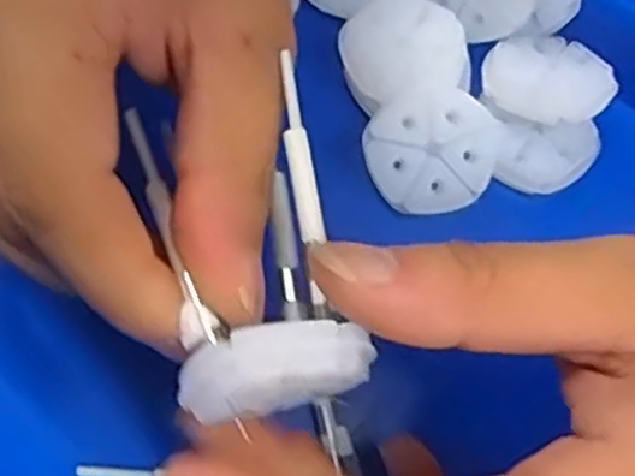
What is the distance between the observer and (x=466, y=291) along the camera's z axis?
0.496 feet

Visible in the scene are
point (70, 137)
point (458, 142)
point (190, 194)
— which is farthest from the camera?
point (458, 142)

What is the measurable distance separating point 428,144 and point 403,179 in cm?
1.3

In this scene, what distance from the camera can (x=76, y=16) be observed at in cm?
14.4

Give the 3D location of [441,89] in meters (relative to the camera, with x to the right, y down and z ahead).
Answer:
(0.037, -0.044, 0.248)

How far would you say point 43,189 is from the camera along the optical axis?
142mm

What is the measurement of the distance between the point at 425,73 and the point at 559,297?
115 millimetres

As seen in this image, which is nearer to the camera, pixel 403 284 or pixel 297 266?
pixel 403 284

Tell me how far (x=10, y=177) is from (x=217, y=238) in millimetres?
41

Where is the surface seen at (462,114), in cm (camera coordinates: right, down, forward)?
(4.3, -3.7, 24.7)

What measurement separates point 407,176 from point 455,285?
0.099 metres

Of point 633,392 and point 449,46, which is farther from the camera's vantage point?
point 449,46

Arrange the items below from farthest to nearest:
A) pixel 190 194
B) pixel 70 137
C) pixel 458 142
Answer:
pixel 458 142 > pixel 190 194 > pixel 70 137

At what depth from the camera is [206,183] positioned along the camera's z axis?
0.162 meters

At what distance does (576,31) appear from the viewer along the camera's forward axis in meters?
0.268

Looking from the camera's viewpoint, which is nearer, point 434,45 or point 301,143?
point 301,143

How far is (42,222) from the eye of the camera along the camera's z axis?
14.4cm

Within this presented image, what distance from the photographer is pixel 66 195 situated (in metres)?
0.144

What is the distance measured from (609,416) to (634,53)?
0.159 metres

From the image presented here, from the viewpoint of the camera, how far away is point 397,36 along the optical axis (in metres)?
0.255

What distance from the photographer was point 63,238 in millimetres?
146

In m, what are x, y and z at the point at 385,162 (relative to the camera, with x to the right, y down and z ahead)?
(0.020, -0.022, 0.246)

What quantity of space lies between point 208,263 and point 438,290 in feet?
0.146
